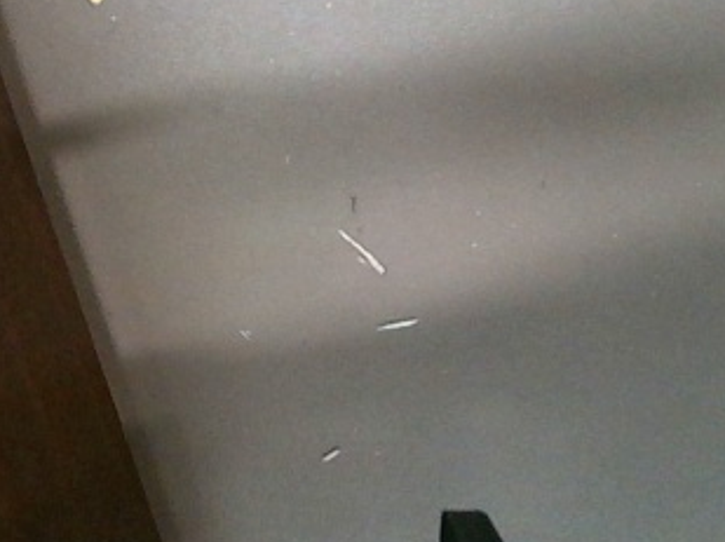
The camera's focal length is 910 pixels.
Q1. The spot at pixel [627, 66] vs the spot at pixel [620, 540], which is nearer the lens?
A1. The spot at pixel [627, 66]

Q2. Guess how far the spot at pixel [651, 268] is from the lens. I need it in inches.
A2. Around 9.9 inches

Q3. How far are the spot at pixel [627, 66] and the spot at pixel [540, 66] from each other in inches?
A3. Around 0.8 inches

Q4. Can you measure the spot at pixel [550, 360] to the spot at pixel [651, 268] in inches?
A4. Around 1.4 inches

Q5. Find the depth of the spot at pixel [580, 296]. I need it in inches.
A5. Around 10.1 inches

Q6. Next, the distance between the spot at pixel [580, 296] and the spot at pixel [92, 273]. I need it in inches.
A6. Around 5.4 inches

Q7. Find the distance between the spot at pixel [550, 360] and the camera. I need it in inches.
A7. Around 10.4 inches

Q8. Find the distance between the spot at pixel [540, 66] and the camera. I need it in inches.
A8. Around 9.2 inches

